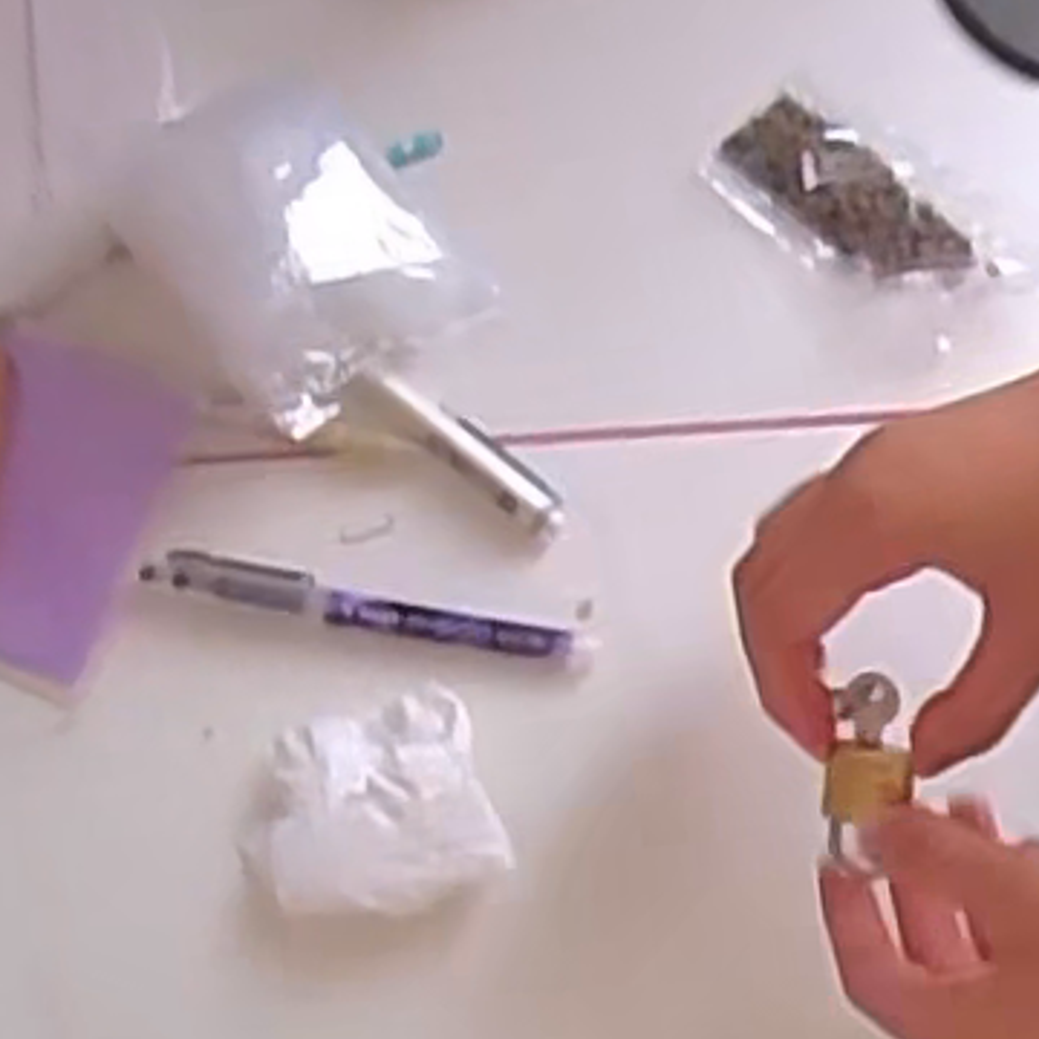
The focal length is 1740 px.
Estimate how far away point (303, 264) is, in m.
0.480
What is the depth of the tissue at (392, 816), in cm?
47.8
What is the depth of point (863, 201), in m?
0.518
